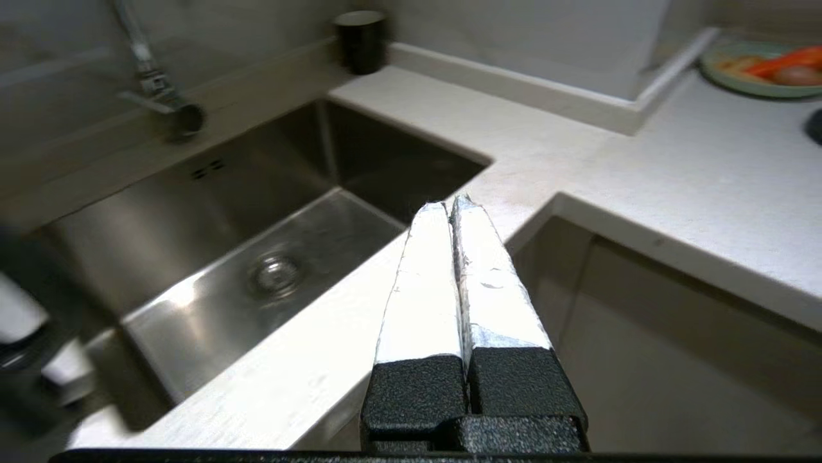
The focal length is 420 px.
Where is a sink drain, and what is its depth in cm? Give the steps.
Position in the image: (275, 272)
Edges: (251, 275), (299, 275)
Size in the image = 299 - 251 = 48 px
Real size: about 8.5 cm
Depth = focal length * real size / size in the image = 420 * 8.5 / 48 = 74.4 cm
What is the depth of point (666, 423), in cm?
63.9
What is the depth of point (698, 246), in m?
0.436
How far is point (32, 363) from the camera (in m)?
0.266
